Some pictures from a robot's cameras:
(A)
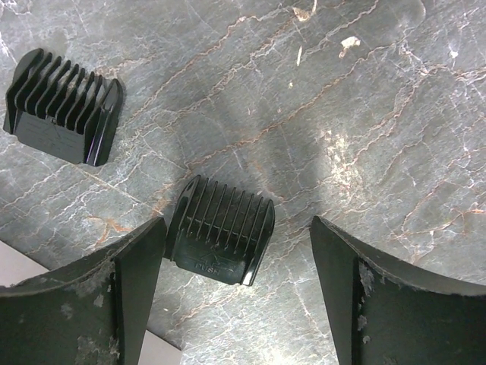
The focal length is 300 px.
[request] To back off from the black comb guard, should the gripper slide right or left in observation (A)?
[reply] right
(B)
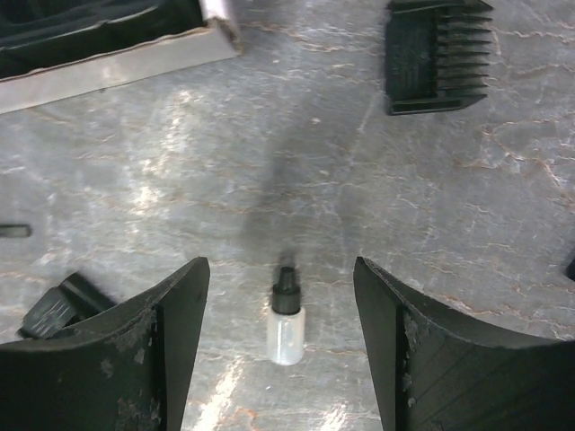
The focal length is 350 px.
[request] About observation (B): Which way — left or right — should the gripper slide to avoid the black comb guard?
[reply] left
